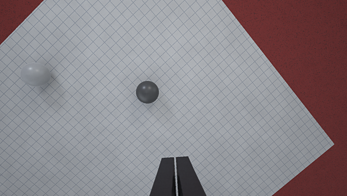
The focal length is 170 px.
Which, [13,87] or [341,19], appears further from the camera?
[341,19]

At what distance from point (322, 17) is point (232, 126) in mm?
1066

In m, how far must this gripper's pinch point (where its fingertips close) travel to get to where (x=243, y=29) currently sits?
0.313

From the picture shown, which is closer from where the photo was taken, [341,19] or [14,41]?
[14,41]

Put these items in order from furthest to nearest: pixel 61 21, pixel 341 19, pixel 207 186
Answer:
pixel 341 19 > pixel 207 186 > pixel 61 21

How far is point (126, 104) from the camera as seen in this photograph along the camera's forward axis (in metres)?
0.348

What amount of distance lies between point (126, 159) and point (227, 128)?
0.223 metres

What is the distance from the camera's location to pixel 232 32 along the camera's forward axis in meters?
0.338

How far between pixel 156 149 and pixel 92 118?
5.79 inches

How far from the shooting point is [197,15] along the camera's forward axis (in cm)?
33.0

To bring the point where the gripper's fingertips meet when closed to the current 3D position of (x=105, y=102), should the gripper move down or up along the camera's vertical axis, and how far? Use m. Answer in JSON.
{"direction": "up", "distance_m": 0.042}

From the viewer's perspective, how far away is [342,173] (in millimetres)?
1141

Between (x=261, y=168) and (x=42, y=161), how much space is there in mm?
464

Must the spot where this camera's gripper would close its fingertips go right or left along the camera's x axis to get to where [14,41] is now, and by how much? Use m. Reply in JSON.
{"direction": "left", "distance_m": 0.293}

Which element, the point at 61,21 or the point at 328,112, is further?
the point at 328,112

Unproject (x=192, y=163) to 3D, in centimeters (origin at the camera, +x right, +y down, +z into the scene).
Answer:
(4.2, 14.1, 37.6)

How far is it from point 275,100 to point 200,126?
0.541 ft

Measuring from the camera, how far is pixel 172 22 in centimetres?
32.9

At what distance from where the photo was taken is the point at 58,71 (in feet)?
1.088

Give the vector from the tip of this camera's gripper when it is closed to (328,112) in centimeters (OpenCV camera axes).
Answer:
(95.0, 3.9, 94.6)

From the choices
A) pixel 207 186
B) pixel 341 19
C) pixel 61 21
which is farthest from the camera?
pixel 341 19

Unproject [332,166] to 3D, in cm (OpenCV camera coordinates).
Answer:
(102.5, 44.3, 112.8)

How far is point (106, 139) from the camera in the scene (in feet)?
1.172

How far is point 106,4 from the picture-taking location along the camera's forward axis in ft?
1.044

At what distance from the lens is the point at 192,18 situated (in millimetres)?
330

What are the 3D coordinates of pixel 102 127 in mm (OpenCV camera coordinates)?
(-145, 60, 353)

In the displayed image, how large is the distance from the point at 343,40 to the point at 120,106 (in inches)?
51.81
